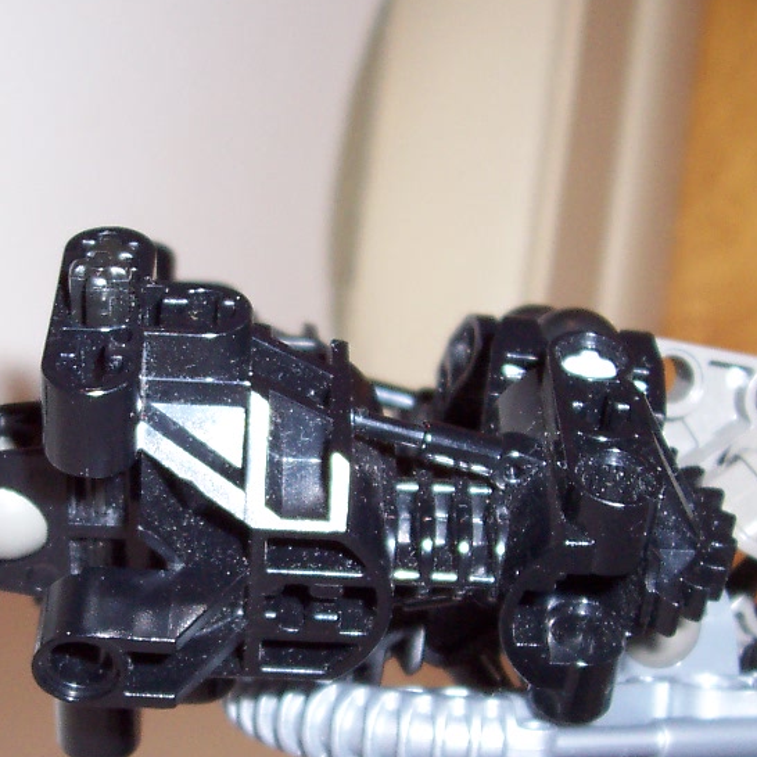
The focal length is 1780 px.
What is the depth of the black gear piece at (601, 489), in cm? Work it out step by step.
Opposite edges: (472, 316), (590, 720)
Physical span: about 4.1 cm
Apparent span = sqrt((590 - 472)^2 + (720 - 316)^2) = 421 px
Depth = focal length * physical span / apparent span = 1780 * 4.1 / 421 = 17.3 cm
